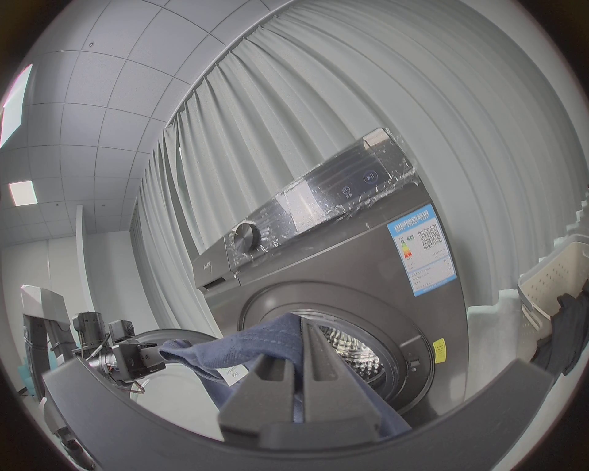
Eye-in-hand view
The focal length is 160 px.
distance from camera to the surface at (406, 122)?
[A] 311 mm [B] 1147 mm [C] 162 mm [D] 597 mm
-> [D]
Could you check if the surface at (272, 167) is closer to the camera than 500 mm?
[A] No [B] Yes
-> [A]
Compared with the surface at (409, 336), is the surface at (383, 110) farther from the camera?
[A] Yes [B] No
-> [A]
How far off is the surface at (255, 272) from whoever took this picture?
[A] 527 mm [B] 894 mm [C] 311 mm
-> [C]
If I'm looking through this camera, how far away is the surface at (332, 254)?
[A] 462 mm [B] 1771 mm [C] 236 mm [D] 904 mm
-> [C]
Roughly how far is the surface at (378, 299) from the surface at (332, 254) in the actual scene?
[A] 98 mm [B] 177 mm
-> [A]
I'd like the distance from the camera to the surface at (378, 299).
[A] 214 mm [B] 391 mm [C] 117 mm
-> [A]
